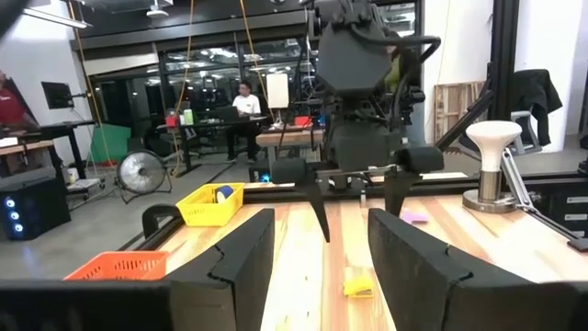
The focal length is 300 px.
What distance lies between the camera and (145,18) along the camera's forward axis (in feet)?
14.984

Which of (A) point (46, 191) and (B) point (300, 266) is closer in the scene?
(B) point (300, 266)

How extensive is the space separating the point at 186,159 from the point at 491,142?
15.084ft

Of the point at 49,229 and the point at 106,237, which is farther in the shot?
the point at 49,229

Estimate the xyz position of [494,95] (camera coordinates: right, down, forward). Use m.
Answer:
(0.438, -0.161, 0.649)

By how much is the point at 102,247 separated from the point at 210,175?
190.6cm

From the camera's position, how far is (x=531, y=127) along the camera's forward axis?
8.189ft

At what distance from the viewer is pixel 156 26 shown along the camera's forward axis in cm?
459.8

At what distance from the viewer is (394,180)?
1.086 feet

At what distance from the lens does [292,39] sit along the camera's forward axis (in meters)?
4.727

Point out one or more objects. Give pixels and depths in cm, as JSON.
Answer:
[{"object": "floor fan", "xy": [139, 172], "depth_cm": 348.2}]

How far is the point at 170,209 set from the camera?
0.672 metres

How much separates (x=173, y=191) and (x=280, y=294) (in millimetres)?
3604

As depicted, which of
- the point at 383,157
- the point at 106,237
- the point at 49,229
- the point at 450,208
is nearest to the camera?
the point at 383,157

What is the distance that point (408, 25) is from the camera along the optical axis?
4488 mm

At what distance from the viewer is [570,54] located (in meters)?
3.124

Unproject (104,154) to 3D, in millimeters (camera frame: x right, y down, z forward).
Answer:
(-3137, -219, 4831)

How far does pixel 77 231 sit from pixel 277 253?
3.176m
